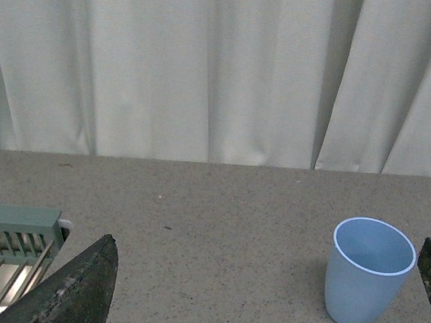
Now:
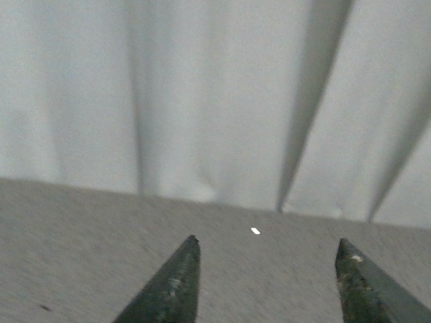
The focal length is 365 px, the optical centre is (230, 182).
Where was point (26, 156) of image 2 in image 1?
[126, 139]
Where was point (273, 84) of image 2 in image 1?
[307, 73]
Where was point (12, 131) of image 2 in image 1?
[118, 120]
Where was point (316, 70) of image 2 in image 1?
[336, 61]
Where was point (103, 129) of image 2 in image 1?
[185, 114]
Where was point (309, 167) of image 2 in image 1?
[333, 133]
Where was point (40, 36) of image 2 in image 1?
[148, 50]
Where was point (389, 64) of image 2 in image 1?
[386, 54]
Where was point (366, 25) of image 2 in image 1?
[369, 28]
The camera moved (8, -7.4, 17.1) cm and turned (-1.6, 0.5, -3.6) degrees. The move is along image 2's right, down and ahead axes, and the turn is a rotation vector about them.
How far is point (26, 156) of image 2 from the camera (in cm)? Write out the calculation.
Same point in image 1: (126, 139)
Lens distortion: small
Without the rotation = (126, 139) rotated by (1.6, -0.5, 3.6) degrees = (125, 122)
Disparity in x = 125 - 26 = 99 px
Pixels from centre = 125 - 230 = -105 px
Depth = (focal length * move right - pixels from centre * move ahead) / disparity = (365 * 8 - (-105) * 17.1) / 99 = (2920 - (-1795.5)) / 99 = 4715.5 / 99 = 47.6 cm
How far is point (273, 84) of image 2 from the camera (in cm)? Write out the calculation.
Same point in image 1: (307, 73)
Lens distortion: small
Without the rotation = (307, 73) rotated by (1.6, -0.5, 3.6) degrees = (311, 67)
Disparity in x = 311 - 273 = 38 px
Pixels from centre = 311 - 230 = 81 px
Depth = (focal length * move right - pixels from centre * move ahead) / disparity = (365 * 8 - 81 * 17.1) / 38 = (2920 - 1385.1) / 38 = 1534.9 / 38 = 40.4 cm
